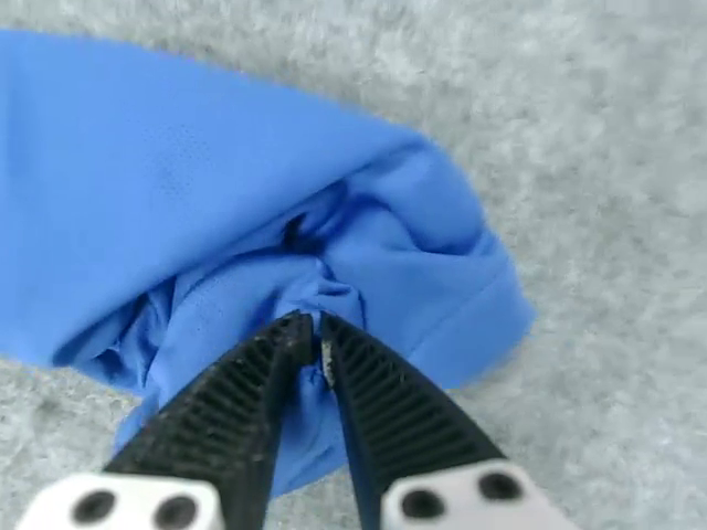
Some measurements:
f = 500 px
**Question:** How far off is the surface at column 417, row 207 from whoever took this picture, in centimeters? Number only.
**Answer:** 15.0

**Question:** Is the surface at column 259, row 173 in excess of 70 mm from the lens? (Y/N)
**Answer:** Y

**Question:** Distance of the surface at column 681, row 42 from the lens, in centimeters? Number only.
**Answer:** 20.1

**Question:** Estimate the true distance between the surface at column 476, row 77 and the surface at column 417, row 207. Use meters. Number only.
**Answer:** 0.074

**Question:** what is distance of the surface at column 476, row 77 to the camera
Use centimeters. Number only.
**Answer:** 19.2

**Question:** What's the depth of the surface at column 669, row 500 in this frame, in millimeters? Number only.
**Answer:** 236

